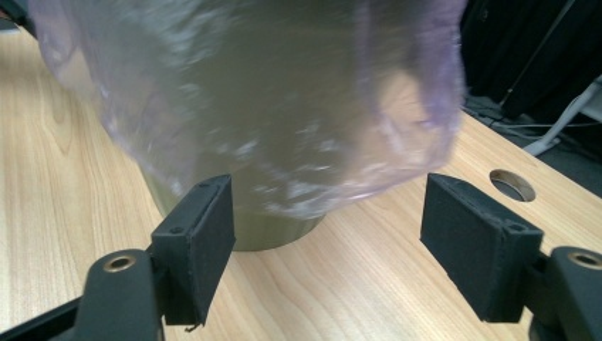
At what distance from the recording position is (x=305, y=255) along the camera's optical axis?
0.239 metres

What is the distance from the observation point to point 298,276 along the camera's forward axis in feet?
0.740

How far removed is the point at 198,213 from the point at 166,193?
0.459 feet

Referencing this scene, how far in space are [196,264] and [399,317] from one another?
19.2 cm

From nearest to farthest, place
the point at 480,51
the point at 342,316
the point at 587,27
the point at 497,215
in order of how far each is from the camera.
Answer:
the point at 497,215 → the point at 342,316 → the point at 587,27 → the point at 480,51

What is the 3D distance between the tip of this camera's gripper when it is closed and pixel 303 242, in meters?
0.145

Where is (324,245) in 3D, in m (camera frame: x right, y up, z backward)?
(0.019, -0.060, -0.249)

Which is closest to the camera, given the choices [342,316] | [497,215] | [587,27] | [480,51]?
[497,215]

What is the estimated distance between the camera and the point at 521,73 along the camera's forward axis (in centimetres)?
174.9

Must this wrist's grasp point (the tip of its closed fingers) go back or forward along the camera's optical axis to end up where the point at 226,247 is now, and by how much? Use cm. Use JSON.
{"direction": "back", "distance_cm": 2.2}

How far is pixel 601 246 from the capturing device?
0.295 m

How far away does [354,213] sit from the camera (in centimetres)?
27.7

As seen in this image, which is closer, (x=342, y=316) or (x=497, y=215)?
(x=497, y=215)

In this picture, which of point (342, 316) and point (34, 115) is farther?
point (34, 115)

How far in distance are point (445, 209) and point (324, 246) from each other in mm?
169

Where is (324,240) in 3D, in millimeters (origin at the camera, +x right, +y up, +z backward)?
(20, -57, -251)

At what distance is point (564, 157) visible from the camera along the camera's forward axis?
158.9 centimetres

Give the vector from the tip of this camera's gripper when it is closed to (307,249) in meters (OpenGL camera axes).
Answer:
(-0.003, -0.056, -0.131)

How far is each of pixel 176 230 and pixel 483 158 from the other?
393 mm

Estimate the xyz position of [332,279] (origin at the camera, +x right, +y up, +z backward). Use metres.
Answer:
(0.024, -0.081, -0.229)

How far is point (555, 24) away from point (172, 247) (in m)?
2.135

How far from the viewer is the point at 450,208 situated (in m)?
0.085

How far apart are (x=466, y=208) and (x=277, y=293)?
166 millimetres

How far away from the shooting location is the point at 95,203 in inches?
9.50

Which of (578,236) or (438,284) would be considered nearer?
(438,284)

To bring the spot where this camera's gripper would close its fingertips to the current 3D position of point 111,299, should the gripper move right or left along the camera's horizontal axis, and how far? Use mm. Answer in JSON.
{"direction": "left", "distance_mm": 41}

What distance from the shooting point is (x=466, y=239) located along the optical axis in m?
0.079
